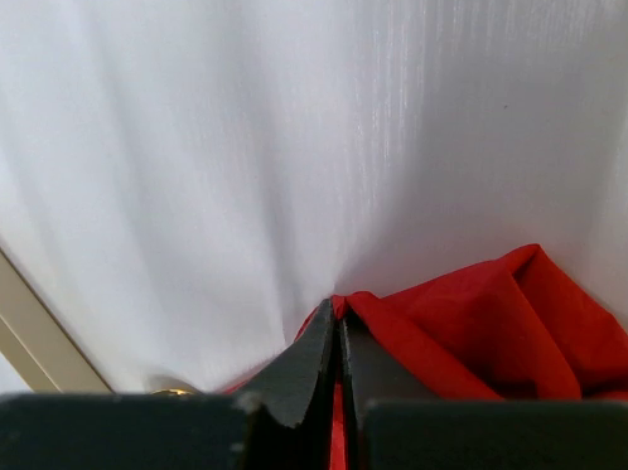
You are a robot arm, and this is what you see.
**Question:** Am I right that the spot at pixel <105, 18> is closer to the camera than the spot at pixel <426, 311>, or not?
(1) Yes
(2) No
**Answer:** 2

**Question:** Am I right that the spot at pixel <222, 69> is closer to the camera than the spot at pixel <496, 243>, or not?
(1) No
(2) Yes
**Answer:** 1

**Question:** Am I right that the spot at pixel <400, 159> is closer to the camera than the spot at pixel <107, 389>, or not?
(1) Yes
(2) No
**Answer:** 1

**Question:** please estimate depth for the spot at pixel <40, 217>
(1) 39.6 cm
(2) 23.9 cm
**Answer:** 2

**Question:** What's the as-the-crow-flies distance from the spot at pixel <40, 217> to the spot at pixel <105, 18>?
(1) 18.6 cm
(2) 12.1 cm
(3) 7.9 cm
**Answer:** 2

